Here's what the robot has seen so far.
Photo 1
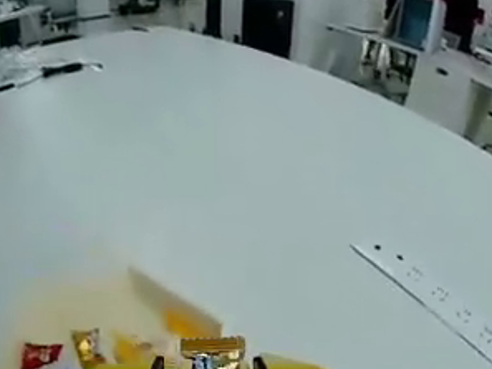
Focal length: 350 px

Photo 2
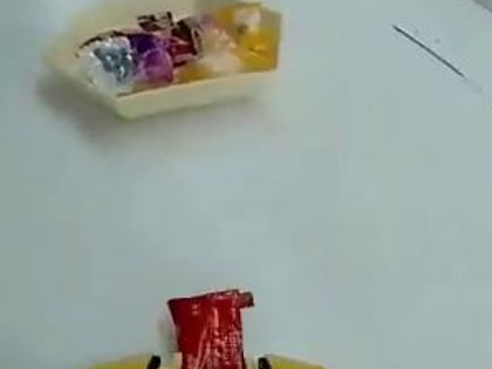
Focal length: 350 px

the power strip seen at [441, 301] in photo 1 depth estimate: 14.3 in.
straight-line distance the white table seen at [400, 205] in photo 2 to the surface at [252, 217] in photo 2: 3.9 in.
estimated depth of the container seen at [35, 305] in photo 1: 11.1 in.
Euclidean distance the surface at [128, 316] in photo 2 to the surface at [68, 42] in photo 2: 10.1 in.
